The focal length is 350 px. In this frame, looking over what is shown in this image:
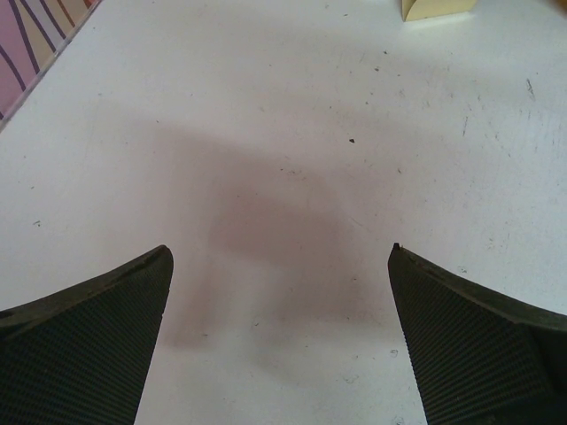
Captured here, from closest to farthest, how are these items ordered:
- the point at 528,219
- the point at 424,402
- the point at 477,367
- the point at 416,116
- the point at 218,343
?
the point at 477,367
the point at 424,402
the point at 218,343
the point at 528,219
the point at 416,116

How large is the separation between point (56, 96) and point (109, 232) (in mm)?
105

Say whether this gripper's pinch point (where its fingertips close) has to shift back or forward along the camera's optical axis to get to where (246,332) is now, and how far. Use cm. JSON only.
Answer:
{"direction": "forward", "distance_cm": 2.7}

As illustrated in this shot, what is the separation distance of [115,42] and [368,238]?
217 mm

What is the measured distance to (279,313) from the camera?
0.587 ft

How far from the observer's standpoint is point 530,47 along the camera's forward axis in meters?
0.24

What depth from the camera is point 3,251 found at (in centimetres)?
19.0

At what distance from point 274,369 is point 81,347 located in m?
0.11

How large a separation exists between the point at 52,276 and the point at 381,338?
0.18 m

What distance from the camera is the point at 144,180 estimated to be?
0.672ft

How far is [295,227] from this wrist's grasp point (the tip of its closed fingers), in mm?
47

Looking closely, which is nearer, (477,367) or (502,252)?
(477,367)

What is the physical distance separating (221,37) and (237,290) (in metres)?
0.17

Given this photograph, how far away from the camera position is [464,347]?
0.291 ft

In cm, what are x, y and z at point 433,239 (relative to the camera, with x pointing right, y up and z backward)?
(8.3, -1.5, -19.3)

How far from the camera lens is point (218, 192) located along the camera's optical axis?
0.663 feet

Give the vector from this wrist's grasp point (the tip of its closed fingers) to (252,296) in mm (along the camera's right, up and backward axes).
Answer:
(-14, -26, -33)

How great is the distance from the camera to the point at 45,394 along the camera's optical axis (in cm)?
7.0

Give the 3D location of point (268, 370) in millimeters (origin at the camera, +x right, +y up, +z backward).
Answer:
(-7, -78, -170)

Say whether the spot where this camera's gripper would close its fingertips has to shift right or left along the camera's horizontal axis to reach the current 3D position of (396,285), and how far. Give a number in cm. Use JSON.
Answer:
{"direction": "right", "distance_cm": 4.7}

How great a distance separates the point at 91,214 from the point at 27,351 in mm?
148

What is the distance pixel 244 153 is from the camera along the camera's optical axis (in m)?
0.21

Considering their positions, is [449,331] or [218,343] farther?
[218,343]

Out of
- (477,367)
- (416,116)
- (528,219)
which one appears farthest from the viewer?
(416,116)

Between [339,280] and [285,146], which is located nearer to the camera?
[339,280]

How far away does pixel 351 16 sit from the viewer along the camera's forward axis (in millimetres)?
249

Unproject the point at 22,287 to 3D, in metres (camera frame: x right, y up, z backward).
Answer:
(-0.139, -0.040, -0.183)
